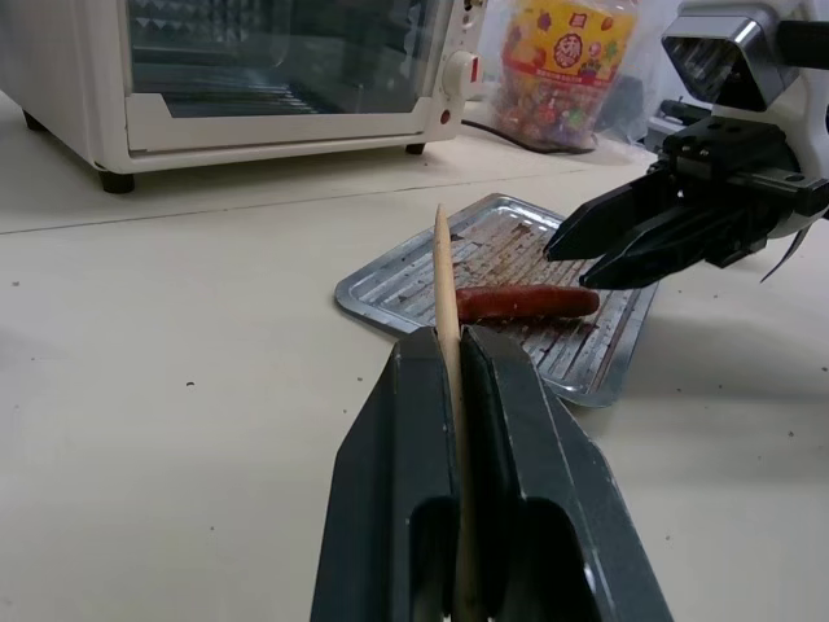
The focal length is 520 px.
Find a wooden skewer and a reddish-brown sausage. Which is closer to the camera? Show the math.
Wooden skewer: pixel (442, 277), depth ≈ 12.2 cm
Reddish-brown sausage: pixel (523, 302), depth ≈ 25.6 cm
Depths: 12.2 < 25.6
Answer: wooden skewer
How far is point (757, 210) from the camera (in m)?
0.21
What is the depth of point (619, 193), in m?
0.25
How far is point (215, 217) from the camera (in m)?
0.31
